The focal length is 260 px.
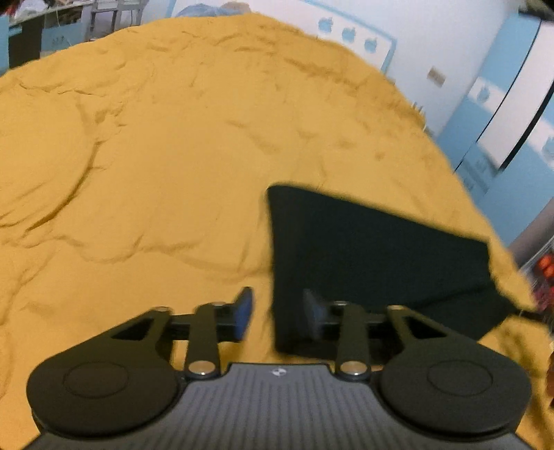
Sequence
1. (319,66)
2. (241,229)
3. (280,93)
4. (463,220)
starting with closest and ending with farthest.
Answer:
(241,229) → (463,220) → (280,93) → (319,66)

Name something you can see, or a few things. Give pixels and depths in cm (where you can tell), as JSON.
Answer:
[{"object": "pants", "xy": [364, 260]}, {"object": "bedspread", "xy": [155, 172], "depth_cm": 27.3}]

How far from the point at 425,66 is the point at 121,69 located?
202.0 cm

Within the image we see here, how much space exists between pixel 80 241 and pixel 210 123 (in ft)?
0.924

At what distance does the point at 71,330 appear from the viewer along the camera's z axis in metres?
0.121

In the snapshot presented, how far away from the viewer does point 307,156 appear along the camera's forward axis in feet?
1.364

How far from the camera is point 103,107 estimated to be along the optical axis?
32.6cm

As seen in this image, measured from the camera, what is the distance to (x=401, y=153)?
2.015ft

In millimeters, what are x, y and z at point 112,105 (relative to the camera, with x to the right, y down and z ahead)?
(-282, -215, 339)

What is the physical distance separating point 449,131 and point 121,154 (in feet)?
7.689

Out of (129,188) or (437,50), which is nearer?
(129,188)

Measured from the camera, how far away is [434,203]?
0.485 metres

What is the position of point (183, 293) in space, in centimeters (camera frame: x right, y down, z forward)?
(-7.2, 4.7, 18.5)

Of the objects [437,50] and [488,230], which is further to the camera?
[437,50]

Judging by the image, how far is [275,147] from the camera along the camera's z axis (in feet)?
1.309

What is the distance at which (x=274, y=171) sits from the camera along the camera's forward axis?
0.352 m

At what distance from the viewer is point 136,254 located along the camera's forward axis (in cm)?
19.4

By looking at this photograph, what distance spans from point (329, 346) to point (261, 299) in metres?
0.067
